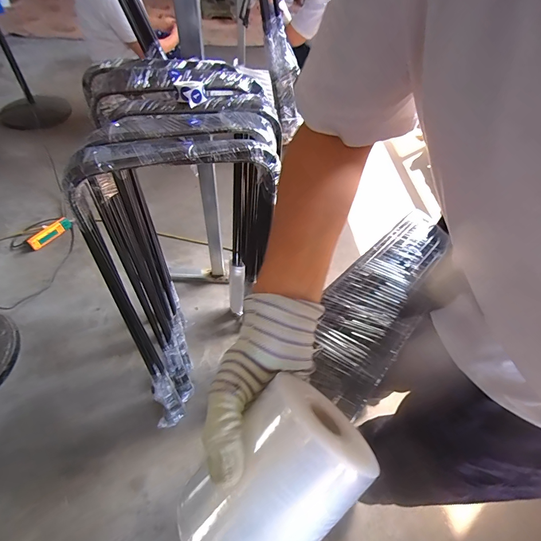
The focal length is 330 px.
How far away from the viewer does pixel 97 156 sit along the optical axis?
0.486 meters

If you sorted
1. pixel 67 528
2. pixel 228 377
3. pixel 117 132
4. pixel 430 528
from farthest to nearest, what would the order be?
1. pixel 430 528
2. pixel 67 528
3. pixel 117 132
4. pixel 228 377

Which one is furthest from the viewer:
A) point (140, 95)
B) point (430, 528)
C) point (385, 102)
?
point (430, 528)

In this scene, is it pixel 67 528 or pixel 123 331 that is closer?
pixel 67 528

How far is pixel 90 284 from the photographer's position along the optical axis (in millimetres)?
1333

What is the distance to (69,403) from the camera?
1.043m

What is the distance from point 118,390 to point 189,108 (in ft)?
3.025

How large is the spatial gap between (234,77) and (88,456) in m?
1.109

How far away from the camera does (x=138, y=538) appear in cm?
84.8

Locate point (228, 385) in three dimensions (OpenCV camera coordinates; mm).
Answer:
(-26, 72, 206)

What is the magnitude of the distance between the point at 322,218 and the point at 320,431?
160 mm

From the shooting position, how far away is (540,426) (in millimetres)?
344

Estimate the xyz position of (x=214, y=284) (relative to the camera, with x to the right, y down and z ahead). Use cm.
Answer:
(-23.8, 5.9, 138.1)

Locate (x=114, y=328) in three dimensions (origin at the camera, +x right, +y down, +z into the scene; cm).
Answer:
(-57.5, 21.5, 121.3)

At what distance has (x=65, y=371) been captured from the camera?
110.6 cm

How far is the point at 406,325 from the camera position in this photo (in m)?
0.344

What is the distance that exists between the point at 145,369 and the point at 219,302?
363 mm

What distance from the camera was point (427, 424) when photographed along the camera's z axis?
47.6 cm

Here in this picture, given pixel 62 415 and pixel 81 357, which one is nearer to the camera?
pixel 62 415

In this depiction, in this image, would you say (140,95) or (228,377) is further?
(140,95)

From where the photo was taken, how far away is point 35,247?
1427mm

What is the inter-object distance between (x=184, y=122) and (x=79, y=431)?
972 mm

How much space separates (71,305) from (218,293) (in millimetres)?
558
